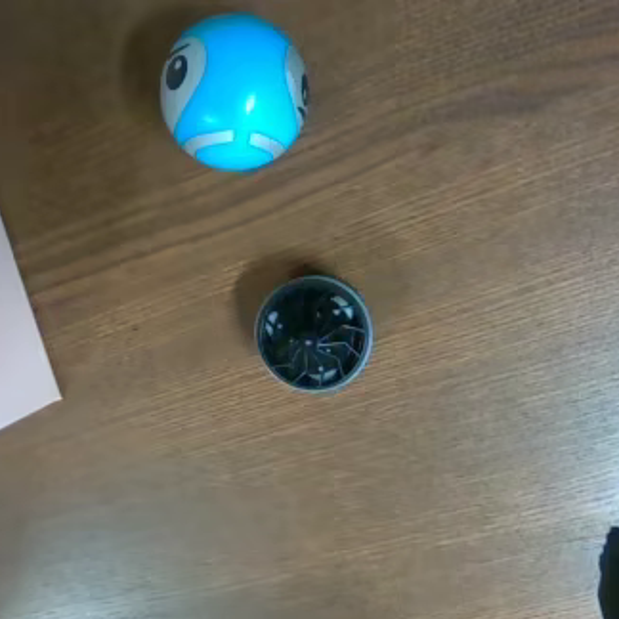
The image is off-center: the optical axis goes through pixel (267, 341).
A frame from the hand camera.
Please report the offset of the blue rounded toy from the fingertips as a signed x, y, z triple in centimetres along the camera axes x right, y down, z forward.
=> (-1.3, -12.7, 13.5)
